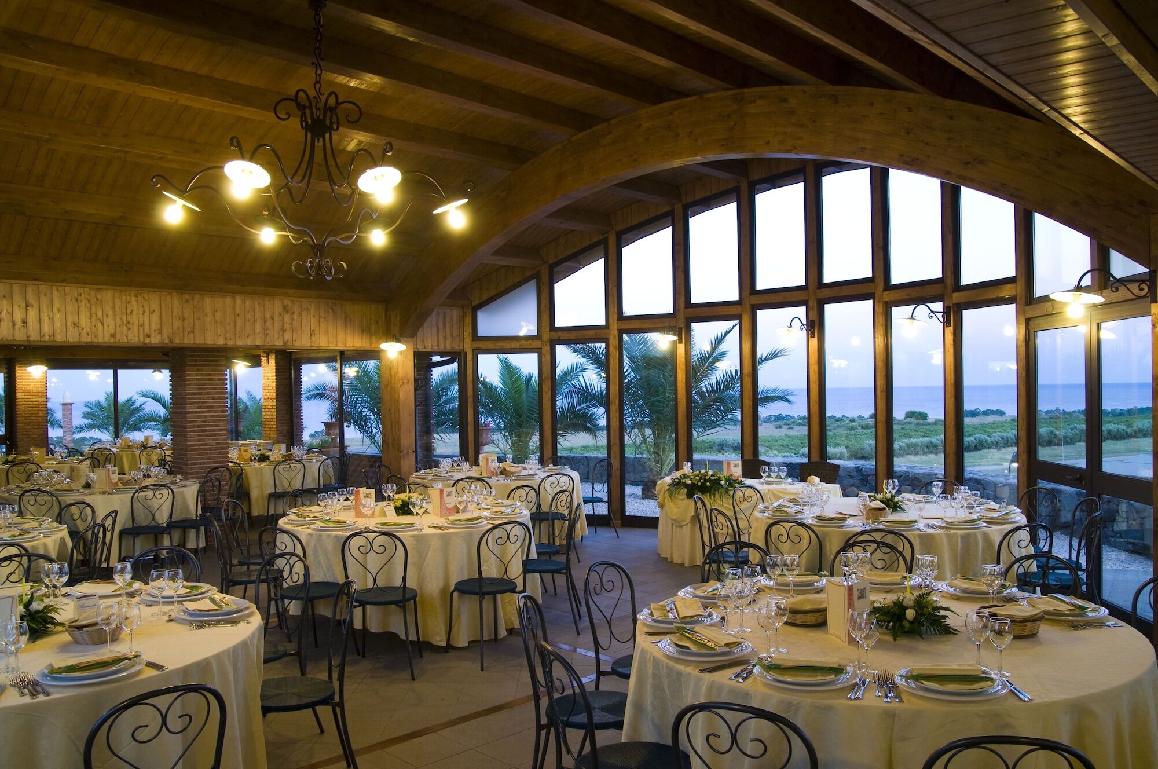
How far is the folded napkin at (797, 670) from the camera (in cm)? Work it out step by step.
Edge pixels: (757, 665), (848, 674)
Physical size ≈ 31.6 cm
Apparent size = √((848 - 757)² + (674 - 665)²) = 91 px
Focal length ≈ 820 px
Distance from the camera = focal length × physical size / apparent size = 820 × 31.6 / 91 = 284.7 cm
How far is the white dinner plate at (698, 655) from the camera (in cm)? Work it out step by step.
Edge pixels: (656, 645), (753, 650)
Physical size ≈ 36.6 cm
Apparent size = √((753 - 656)² + (650 - 645)²) = 97 px
Distance from the camera = focal length × physical size / apparent size = 820 × 36.6 / 97 = 309.4 cm
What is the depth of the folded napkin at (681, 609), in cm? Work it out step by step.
Edge pixels: (649, 614), (703, 606)
Physical size ≈ 24.2 cm
Apparent size = √((703 - 649)² + (614 - 606)²) = 55 px
Distance from the camera = focal length × physical size / apparent size = 820 × 24.2 / 55 = 360.8 cm
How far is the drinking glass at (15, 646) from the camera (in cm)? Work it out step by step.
Edge pixels: (18, 619), (11, 674)
Physical size ≈ 20.9 cm
Apparent size = √((18 - 11)² + (674 - 619)²) = 55 px
Distance from the camera = focal length × physical size / apparent size = 820 × 20.9 / 55 = 311.6 cm
